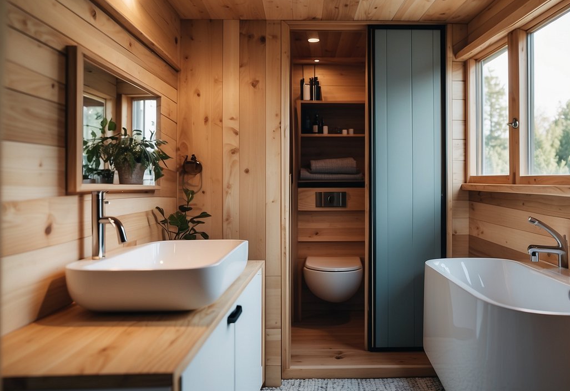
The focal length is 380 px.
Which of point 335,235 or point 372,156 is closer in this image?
point 372,156

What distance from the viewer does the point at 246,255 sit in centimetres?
178

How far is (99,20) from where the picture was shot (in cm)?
151

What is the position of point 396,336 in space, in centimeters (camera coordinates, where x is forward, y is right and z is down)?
(248, 75, 94)

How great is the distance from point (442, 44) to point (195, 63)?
1.63 meters

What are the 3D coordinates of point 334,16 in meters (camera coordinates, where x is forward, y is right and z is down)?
(2.38, 0.32, -1.15)

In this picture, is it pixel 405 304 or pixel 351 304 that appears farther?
pixel 351 304

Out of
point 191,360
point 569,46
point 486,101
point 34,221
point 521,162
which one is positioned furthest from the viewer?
point 486,101

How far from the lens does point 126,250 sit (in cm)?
158

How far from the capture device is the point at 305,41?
298 cm

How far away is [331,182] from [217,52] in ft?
4.63

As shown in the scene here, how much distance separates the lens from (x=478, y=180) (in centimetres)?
236

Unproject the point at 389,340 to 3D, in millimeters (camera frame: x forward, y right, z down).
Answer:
(2485, 698, 963)

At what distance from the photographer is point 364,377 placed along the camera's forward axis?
2326 mm

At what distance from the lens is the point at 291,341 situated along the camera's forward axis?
2793 mm

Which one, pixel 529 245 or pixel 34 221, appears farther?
pixel 529 245

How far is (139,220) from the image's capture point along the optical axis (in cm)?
190

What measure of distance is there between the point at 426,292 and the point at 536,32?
151cm

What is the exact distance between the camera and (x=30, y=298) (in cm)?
117

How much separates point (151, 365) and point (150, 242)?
38.6 inches

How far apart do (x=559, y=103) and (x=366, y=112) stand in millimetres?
1070

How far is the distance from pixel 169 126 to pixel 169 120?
0.04 metres

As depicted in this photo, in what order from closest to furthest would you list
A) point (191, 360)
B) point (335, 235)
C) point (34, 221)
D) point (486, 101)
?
1. point (191, 360)
2. point (34, 221)
3. point (486, 101)
4. point (335, 235)
